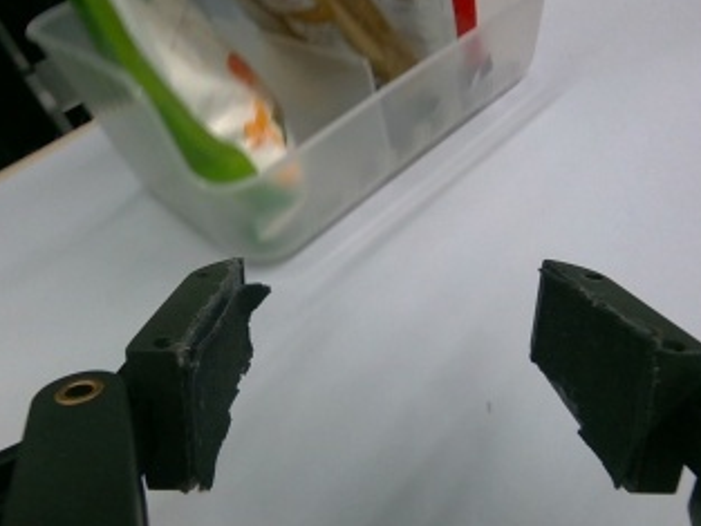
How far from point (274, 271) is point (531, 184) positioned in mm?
123

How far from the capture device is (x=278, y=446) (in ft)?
0.518

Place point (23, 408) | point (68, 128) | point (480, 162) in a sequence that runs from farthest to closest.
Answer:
point (68, 128) > point (480, 162) > point (23, 408)

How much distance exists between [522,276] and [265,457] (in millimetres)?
115

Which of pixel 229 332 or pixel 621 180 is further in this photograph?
pixel 621 180

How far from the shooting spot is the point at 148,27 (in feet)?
0.539

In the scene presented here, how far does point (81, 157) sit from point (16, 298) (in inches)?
4.77

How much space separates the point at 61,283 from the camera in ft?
0.762

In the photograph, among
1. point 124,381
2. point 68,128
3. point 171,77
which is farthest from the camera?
point 68,128

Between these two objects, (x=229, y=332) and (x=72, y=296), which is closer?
(x=229, y=332)

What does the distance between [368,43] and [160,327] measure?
0.548ft

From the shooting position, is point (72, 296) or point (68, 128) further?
point (68, 128)

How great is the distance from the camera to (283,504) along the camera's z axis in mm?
145

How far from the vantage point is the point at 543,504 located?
0.134 meters

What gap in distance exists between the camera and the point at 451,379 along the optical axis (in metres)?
0.164

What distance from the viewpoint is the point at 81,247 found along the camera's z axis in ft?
0.815

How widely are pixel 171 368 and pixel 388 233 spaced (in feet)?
0.514

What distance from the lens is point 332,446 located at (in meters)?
0.155

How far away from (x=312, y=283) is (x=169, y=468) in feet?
0.444

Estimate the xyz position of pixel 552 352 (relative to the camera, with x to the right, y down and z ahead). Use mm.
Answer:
(39, 18, 95)

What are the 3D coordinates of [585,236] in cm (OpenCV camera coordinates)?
(9.5, -1.1, 19.6)

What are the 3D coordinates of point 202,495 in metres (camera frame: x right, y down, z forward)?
(-0.046, 0.073, 0.151)

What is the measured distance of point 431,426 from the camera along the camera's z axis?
15.4 cm
